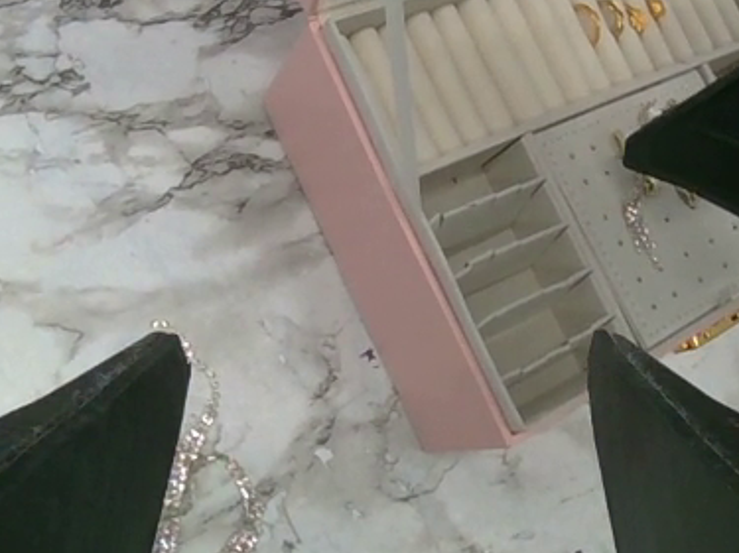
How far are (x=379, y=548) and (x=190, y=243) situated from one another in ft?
0.489

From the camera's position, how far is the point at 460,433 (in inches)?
13.11

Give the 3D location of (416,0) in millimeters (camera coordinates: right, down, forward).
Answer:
(19, -107, 325)

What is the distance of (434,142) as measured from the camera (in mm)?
328

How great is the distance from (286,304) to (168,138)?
86 millimetres

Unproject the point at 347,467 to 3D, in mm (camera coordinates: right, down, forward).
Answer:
(-8, 80, 361)

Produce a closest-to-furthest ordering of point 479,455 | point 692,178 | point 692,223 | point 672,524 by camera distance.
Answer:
point 672,524 < point 692,178 < point 692,223 < point 479,455

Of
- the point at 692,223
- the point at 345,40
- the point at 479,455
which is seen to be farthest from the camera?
the point at 479,455

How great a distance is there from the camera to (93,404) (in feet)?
0.365

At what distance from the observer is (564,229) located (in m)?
0.329

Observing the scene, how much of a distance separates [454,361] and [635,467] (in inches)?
7.63

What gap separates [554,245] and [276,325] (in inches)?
4.74

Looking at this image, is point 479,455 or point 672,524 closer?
point 672,524

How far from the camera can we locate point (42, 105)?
1.146ft

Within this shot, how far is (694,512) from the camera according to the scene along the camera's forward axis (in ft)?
0.304

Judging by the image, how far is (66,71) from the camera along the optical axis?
0.355m

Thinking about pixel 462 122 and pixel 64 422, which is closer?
pixel 64 422

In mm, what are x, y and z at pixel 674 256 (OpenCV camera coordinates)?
(126, -8, 342)

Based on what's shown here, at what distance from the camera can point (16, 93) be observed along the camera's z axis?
347 mm

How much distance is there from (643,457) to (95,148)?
0.292 metres

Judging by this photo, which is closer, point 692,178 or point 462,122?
point 692,178

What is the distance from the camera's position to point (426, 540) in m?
0.366

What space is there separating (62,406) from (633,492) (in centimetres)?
7.7
